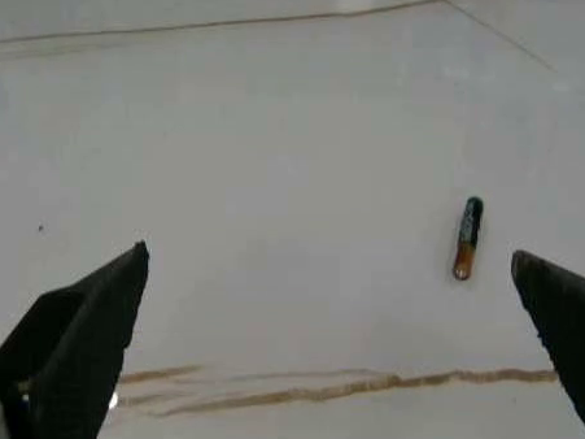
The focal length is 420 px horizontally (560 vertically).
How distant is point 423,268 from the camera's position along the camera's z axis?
0.833ft

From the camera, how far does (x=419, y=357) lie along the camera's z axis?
224mm

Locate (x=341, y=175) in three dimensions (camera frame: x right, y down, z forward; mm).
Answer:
(35, -23, 306)

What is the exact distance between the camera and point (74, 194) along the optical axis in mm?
341

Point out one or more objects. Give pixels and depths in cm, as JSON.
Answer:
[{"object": "small battery", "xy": [466, 237], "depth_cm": 24.8}]

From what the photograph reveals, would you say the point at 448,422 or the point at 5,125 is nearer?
the point at 448,422

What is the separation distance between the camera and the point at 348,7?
1.417ft

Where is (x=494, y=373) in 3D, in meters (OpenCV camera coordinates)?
(0.103, 0.059, 0.214)

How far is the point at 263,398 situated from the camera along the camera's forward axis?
225 mm

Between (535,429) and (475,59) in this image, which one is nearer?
(535,429)

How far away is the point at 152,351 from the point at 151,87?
0.23m

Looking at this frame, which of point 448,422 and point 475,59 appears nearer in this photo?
point 448,422

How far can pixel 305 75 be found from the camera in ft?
1.24

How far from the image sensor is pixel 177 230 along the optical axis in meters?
0.30

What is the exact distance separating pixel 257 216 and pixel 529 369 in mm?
178

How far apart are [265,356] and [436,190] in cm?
14.2

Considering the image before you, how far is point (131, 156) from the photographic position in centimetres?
35.6

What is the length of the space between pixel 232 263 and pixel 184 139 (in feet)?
0.39
